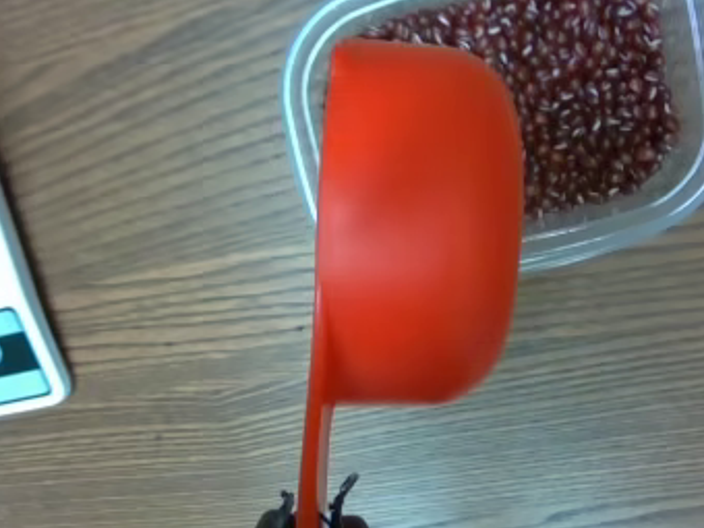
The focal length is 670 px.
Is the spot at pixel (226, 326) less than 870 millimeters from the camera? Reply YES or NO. YES
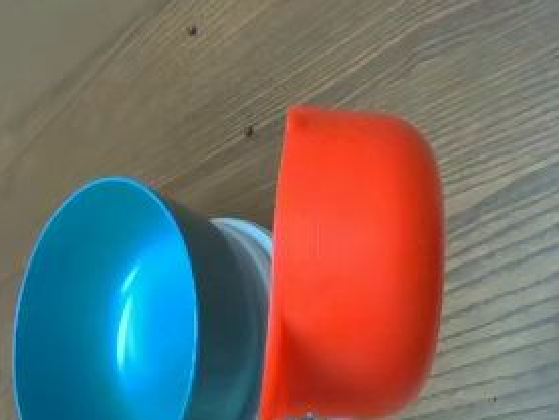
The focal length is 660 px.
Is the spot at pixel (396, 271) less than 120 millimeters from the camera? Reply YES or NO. YES
